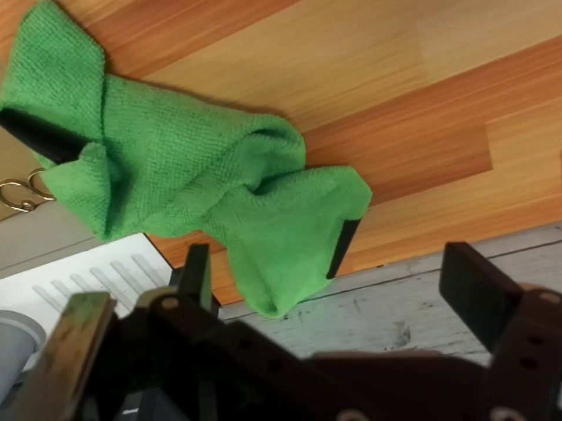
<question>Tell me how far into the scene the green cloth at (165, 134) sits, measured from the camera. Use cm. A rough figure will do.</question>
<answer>About 20 cm</answer>
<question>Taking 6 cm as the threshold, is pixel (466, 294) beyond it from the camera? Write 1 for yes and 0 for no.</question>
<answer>1</answer>
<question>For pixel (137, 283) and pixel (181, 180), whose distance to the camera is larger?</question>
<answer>Pixel (137, 283)</answer>
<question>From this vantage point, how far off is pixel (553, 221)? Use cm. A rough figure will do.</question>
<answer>About 25 cm</answer>
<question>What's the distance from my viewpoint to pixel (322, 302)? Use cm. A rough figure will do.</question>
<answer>About 27 cm</answer>
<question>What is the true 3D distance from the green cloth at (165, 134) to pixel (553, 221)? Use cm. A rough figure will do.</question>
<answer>About 22 cm</answer>
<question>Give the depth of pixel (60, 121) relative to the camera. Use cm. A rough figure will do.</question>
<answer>About 20 cm</answer>
